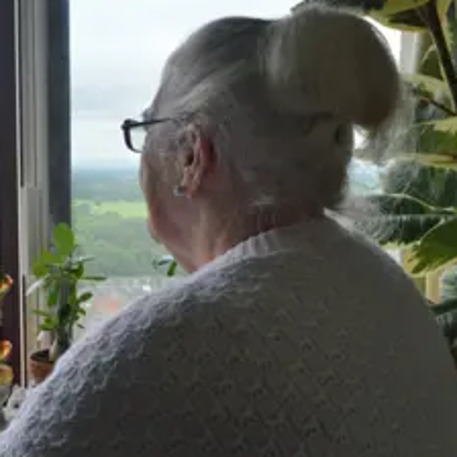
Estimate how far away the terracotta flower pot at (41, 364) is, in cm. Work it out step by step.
Edges: (39, 349), (39, 383)
Actual span ≈ 6.9 cm
Span in pixels = 383 − 349 = 34 px
Focal length ≈ 860 px
Distance from the camera = focal length × actual span / span in pixels = 860 × 6.9 / 34 = 174.5 cm
